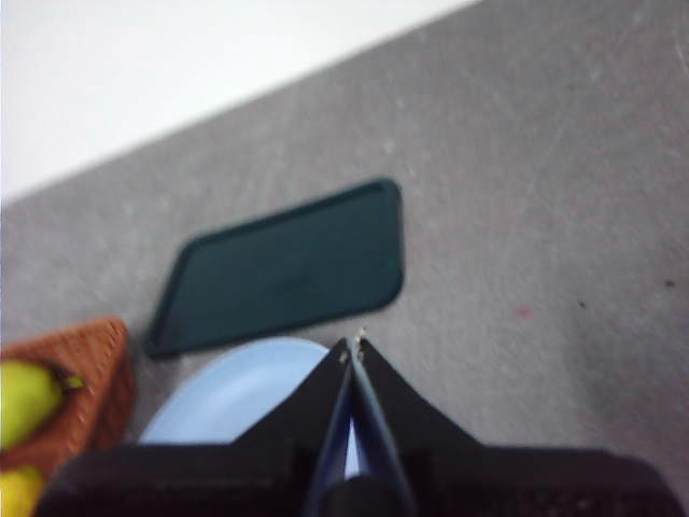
How far is it from the fingertips to the lemon located at (x=23, y=484) in centimeters? Return JSON.
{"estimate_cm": 37.6}

